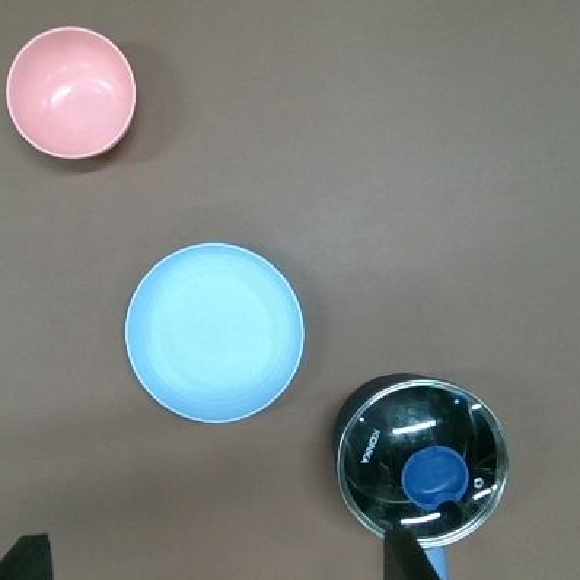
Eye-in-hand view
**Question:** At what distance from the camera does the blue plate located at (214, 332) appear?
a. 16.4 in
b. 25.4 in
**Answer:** b.

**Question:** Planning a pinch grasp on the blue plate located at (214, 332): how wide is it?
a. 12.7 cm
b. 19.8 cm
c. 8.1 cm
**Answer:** b.

